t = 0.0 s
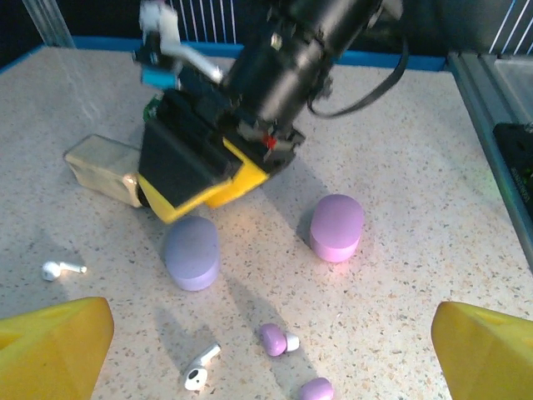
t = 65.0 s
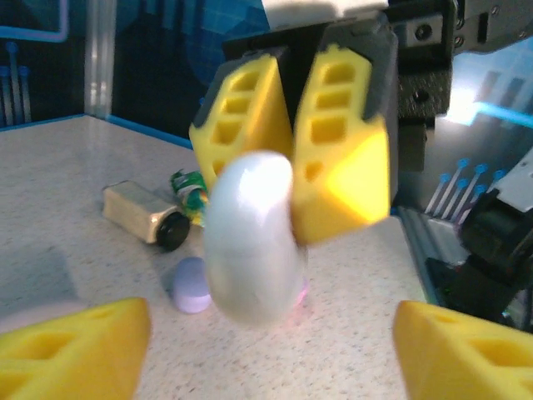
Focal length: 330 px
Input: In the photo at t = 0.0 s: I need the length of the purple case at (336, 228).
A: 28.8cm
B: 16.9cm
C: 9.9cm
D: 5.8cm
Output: D: 5.8cm
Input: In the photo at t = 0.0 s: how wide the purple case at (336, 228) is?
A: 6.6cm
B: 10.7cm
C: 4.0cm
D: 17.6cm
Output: C: 4.0cm
